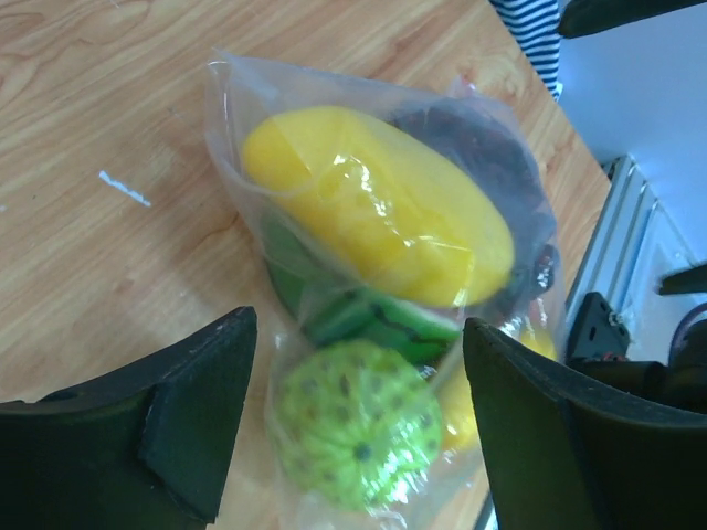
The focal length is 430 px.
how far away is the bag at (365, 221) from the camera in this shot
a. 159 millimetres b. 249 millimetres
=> a
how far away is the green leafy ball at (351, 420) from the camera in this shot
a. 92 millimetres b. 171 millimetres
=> b
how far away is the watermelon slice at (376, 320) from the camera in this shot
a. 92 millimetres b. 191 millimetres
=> b
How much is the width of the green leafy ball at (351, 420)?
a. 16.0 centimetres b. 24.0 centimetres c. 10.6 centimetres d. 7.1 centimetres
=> d
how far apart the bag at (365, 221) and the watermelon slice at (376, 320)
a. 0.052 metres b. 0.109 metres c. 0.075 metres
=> a
